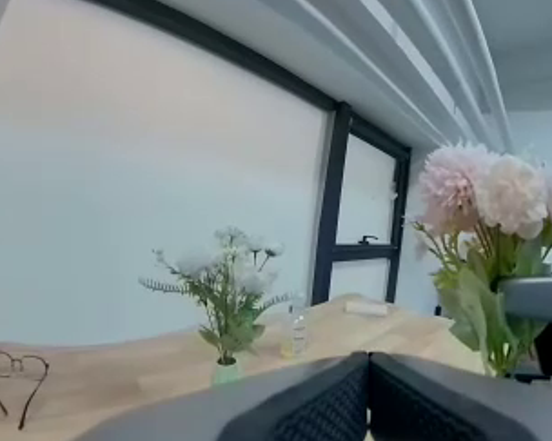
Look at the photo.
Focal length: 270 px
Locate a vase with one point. (229, 371)
